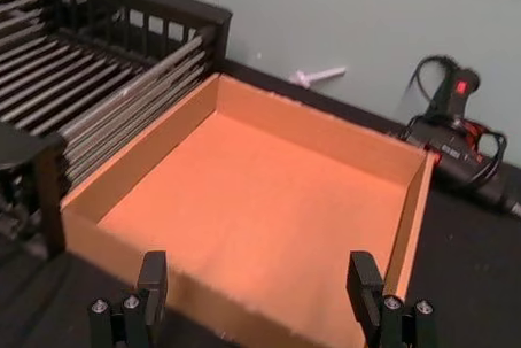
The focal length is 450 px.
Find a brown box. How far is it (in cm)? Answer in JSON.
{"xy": [258, 188], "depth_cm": 35.7}
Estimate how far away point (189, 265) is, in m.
0.291
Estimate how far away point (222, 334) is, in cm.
25.4
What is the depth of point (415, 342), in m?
0.147
